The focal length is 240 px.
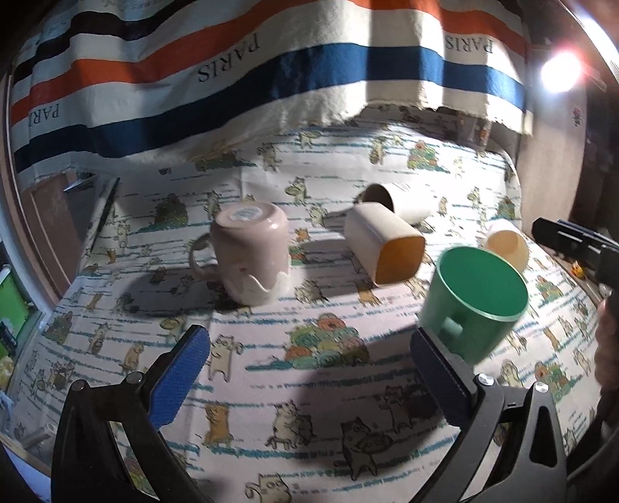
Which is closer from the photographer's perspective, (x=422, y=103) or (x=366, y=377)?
(x=366, y=377)

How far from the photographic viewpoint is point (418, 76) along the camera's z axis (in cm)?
26.2

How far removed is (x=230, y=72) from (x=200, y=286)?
0.312 m

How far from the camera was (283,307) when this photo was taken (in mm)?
252

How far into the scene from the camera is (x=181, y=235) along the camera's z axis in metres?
0.391

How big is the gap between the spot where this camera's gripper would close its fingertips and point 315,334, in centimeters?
10.0

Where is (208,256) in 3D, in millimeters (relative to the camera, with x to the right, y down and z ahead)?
(-147, -3, 330)

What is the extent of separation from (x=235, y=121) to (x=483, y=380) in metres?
0.354

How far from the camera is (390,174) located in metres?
0.414

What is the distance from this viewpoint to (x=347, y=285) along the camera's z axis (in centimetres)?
28.0

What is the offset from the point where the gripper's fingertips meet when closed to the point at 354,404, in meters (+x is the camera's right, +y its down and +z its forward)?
(0.037, 0.082, 0.031)

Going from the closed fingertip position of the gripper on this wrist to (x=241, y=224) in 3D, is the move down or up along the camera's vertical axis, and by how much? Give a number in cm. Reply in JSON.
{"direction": "up", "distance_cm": 6.6}

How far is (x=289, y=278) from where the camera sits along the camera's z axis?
0.895 feet

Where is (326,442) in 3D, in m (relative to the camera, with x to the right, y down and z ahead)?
(0.013, 0.136, 0.137)

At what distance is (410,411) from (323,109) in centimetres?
34.1

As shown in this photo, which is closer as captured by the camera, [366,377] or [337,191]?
[366,377]

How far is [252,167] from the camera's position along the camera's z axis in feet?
1.266

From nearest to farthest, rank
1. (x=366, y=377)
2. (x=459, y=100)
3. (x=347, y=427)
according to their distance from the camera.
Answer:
(x=347, y=427) < (x=366, y=377) < (x=459, y=100)

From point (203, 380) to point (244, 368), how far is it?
0.131 ft

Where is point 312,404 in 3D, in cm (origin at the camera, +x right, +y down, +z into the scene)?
(0.4, 11.5, 16.3)

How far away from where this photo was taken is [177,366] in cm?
7.5

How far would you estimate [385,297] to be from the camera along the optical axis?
259 mm

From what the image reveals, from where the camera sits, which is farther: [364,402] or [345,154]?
[345,154]

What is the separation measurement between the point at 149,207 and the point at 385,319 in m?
0.444

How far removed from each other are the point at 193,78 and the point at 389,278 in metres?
0.423

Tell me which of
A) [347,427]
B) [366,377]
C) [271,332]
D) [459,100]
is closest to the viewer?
[347,427]

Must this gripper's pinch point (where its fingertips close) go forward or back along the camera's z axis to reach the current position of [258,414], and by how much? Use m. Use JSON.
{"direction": "forward", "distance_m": 0.025}
